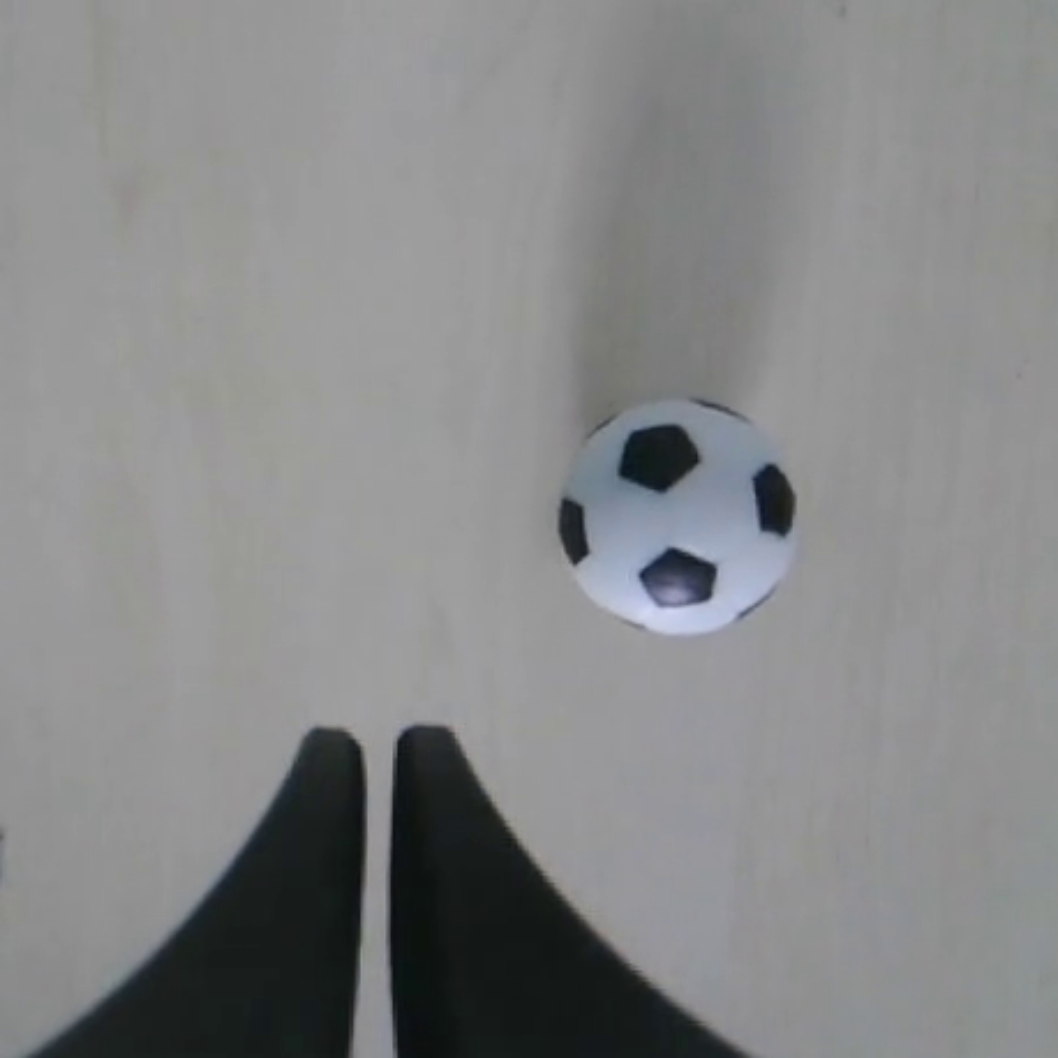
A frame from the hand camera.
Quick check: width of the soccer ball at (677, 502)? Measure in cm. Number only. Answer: 3.3
